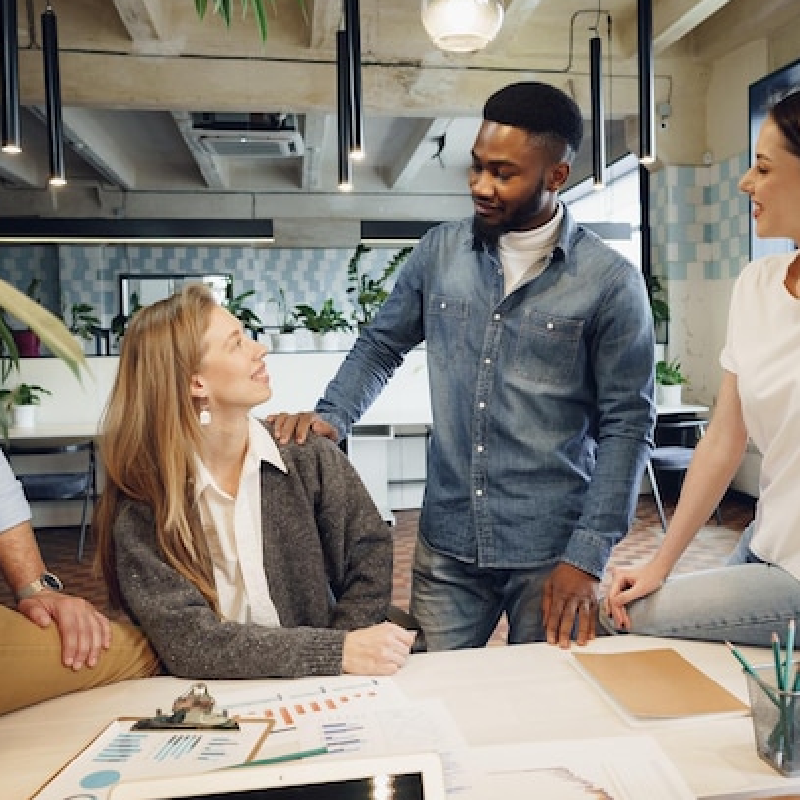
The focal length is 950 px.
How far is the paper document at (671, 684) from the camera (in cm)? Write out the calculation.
Endpoints: (573, 653), (746, 710)
Real span ≈ 27.0 cm
Span in the image = √((746 − 573)² + (710 − 653)²) = 182 px
Distance = focal length × real span ÷ span in the image = 950 × 27.0 ÷ 182 = 140.9 cm
